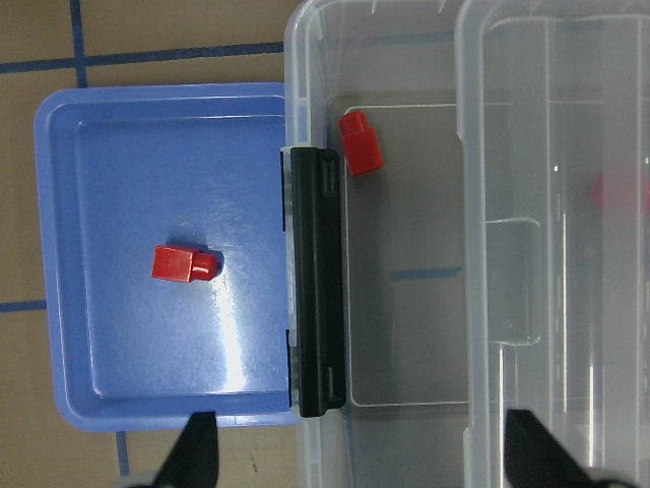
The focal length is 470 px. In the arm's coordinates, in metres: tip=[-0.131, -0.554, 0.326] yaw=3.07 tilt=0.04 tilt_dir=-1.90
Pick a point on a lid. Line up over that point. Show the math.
Lid: pixel (145, 168)
Where the gripper would land: (343, 314)
Gap right in the picture ≈ -0.191 m
Gap up in the picture ≈ 0.116 m
Picture right, in the arm's axes = (cos(yaw), sin(yaw)) = (cos(3.07), sin(3.07)) = (-0.997, 0.072)
Picture up, in the arm's axes = (-sin(yaw), cos(yaw)) = (-0.072, -0.997)
Move = gap right × picture right + gap up × picture up = -0.191 × (-0.997, 0.072) + 0.116 × (-0.072, -0.997) = (0.182, -0.129) m
New position = tip + move = (-0.131, -0.554) + (0.182, -0.129) = (0.051, -0.683) m
Distance to move = √(0.182² + (-0.129)²) = 0.223 m
Lined up before moving (within 0.02 m)? 0.223 ≥ 0.02, so no
